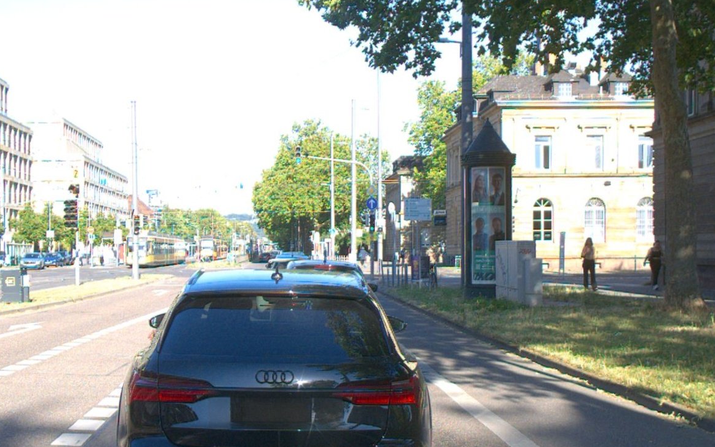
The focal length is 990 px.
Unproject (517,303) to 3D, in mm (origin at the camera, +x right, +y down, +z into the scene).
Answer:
(3982, 1906, 25087)

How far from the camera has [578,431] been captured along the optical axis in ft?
29.6

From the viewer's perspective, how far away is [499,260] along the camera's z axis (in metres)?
28.2

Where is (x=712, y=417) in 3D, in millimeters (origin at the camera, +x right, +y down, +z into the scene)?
(3304, 1726, 9491)

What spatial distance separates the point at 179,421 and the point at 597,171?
62627 mm

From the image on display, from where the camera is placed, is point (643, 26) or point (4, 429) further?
point (643, 26)

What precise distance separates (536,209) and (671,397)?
182ft

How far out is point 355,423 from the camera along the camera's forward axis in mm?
5189

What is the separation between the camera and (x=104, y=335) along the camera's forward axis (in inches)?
721

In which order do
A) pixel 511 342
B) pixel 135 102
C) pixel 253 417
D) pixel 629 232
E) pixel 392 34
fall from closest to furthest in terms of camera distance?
pixel 253 417 → pixel 511 342 → pixel 392 34 → pixel 135 102 → pixel 629 232

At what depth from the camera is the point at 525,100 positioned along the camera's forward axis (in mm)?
64732

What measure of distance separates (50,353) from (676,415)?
30.2 ft

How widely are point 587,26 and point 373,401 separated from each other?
54.0ft

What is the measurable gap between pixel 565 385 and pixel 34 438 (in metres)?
6.84

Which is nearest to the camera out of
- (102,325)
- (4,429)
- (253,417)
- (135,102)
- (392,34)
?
(253,417)

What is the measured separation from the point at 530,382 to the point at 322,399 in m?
7.96

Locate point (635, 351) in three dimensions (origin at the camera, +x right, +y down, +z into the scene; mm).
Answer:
(3998, 1767, 14586)

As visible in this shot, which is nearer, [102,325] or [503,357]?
[503,357]

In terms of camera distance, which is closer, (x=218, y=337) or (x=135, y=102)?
(x=218, y=337)

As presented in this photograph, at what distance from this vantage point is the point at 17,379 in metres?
11.7

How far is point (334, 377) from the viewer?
5.15 m

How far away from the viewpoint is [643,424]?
9563mm

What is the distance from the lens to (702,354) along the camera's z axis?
44.9 ft
